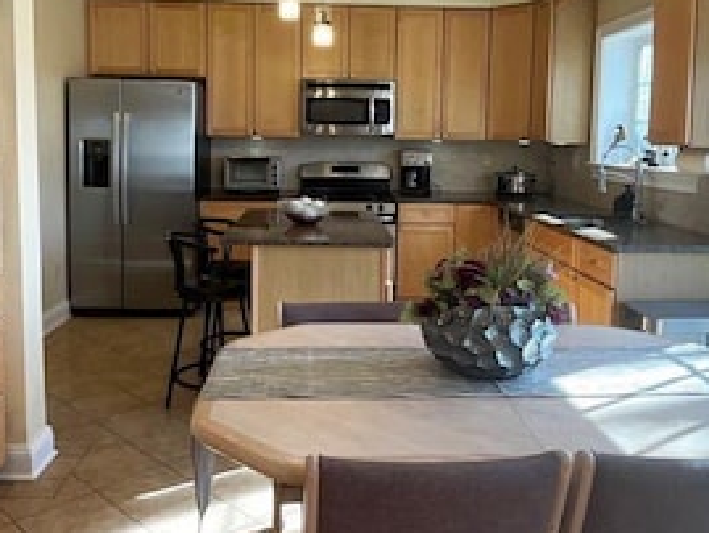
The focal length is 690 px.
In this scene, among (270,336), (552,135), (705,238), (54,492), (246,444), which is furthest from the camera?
(552,135)

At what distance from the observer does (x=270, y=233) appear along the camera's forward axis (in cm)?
324

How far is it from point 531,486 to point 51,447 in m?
2.31

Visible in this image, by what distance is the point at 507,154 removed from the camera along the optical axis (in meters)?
5.73

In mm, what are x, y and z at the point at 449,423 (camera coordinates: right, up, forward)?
(211, -339, 1571)

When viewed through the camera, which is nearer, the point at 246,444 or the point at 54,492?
the point at 246,444

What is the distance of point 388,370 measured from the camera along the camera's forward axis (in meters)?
1.88

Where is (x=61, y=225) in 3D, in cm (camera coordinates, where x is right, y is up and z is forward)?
(-207, 31, 482)

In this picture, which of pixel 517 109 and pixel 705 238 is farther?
pixel 517 109

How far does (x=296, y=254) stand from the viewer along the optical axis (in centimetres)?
328

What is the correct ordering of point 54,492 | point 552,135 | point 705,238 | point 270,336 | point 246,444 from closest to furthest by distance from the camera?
1. point 246,444
2. point 270,336
3. point 54,492
4. point 705,238
5. point 552,135

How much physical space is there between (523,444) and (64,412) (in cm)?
256

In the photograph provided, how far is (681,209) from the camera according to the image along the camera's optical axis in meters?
3.65

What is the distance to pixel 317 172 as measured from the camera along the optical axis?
5.37 metres

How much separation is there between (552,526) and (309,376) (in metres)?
0.73

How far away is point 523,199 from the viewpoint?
5277 mm

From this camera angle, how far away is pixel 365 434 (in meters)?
1.51

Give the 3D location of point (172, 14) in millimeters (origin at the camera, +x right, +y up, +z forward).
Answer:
(-1363, 1904, 4963)

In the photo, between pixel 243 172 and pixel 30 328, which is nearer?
pixel 30 328

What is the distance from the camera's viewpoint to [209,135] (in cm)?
526

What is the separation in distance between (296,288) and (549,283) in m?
1.69

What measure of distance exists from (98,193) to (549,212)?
10.1 ft

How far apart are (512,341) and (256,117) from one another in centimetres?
385
